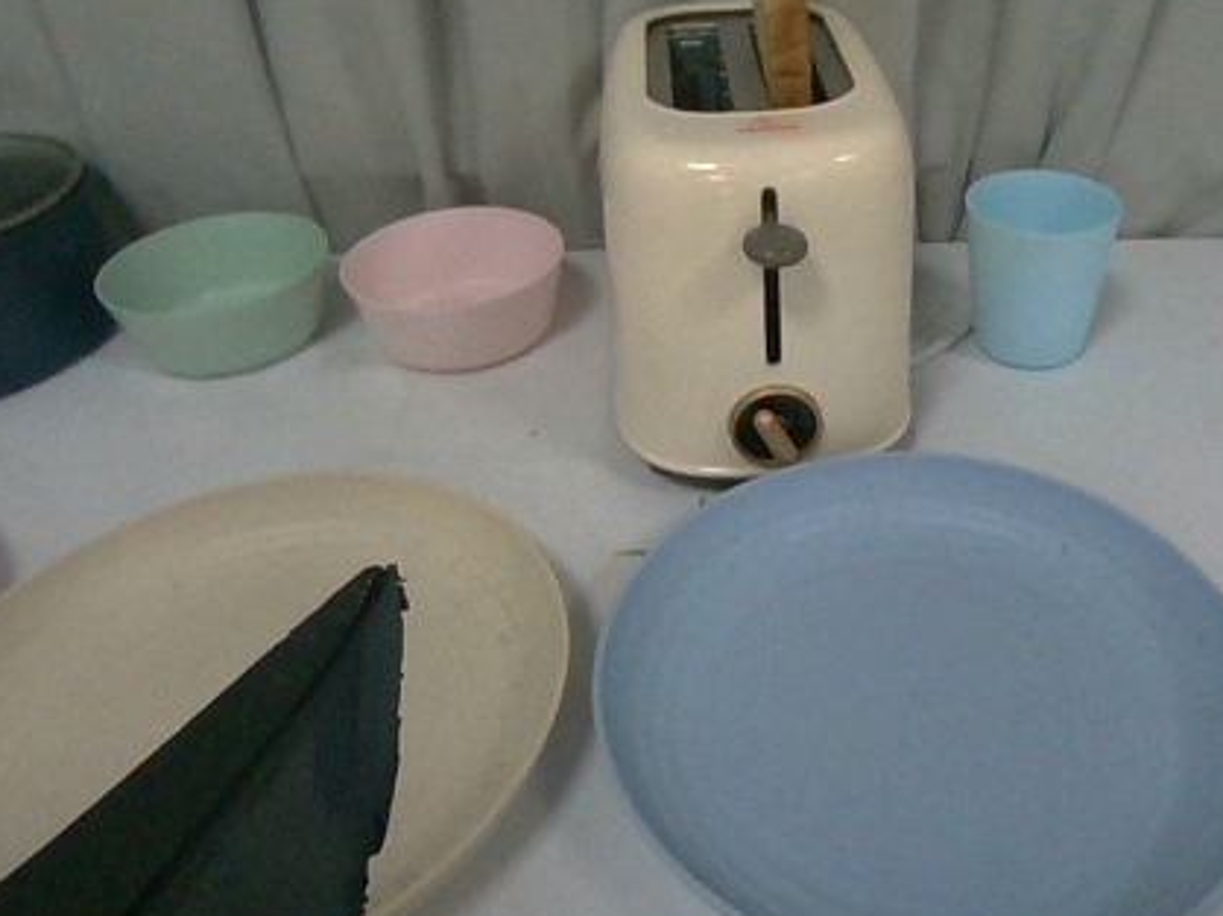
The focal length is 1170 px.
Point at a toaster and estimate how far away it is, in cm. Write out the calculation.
Position in the image: (756, 218)
Edge pixels: (605, 248), (915, 229)
Span in pixels = √((915 − 605)² + (248 − 229)²) = 311 px
Real span ≈ 12.8 cm
Distance from the camera = focal length × real span ÷ span in pixels = 1170 × 12.8 ÷ 311 = 48.2 cm
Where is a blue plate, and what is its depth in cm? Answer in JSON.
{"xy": [940, 721], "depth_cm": 40.6}
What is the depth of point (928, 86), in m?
0.66
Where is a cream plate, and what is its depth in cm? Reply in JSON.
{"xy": [68, 680], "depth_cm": 41.9}
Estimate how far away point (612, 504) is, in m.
0.52
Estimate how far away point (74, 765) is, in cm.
39.0
